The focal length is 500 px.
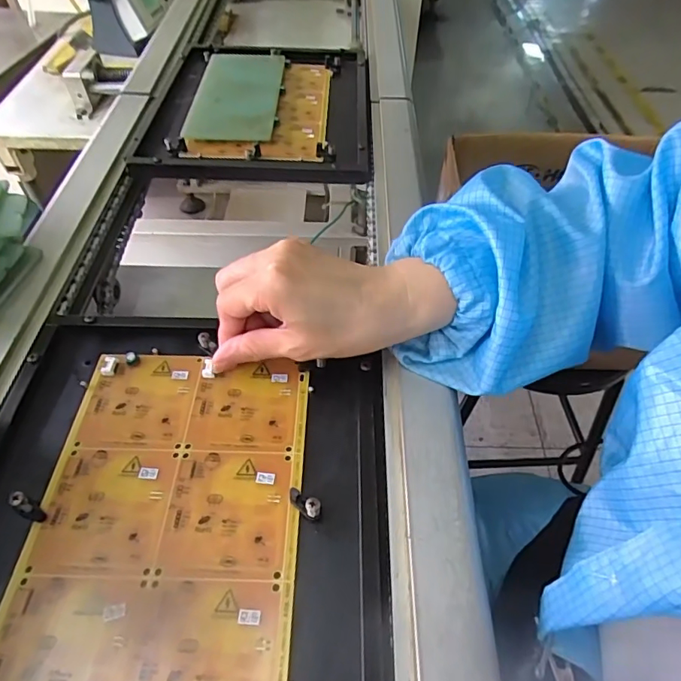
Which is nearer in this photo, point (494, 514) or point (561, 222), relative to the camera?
point (561, 222)

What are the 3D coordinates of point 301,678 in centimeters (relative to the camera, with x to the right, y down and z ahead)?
(-1.8, 15.6, 22.9)

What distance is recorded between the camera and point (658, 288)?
11.93 inches

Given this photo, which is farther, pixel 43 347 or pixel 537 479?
pixel 537 479

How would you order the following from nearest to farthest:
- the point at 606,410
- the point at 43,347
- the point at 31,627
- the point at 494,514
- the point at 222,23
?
the point at 31,627
the point at 43,347
the point at 494,514
the point at 606,410
the point at 222,23

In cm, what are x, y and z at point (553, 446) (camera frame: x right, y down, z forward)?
(47.9, 23.8, 112.0)

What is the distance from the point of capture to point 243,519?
0.896 ft

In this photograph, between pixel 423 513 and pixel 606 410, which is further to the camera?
pixel 606 410

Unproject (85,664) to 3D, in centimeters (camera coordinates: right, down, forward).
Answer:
(-11.8, 15.0, 23.1)

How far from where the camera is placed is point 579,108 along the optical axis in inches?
88.47

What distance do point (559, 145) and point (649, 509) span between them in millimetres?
629

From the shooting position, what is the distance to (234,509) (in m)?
0.277

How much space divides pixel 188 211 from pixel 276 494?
0.702 meters

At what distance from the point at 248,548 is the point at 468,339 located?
0.177 meters

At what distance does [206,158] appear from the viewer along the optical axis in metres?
0.492

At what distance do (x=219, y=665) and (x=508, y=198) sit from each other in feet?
0.994

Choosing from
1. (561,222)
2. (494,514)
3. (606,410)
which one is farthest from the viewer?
(606,410)

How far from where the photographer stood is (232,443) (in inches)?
11.91

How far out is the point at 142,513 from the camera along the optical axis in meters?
0.273

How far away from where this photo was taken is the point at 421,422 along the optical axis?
30.3 centimetres

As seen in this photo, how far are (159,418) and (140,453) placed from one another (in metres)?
0.026

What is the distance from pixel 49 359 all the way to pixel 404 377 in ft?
0.781

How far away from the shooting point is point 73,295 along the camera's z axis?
0.389m
